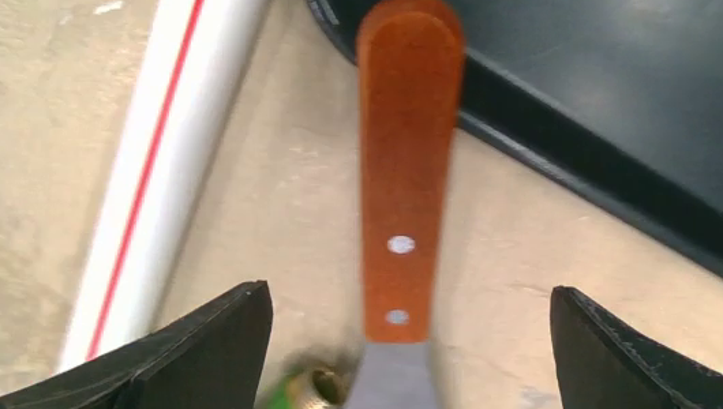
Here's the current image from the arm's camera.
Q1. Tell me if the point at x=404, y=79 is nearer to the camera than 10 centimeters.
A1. no

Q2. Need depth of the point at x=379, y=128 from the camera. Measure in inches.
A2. approx. 6.0 inches

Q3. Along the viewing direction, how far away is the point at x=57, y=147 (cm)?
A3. approx. 20.8 centimeters

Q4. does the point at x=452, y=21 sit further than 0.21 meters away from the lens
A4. no

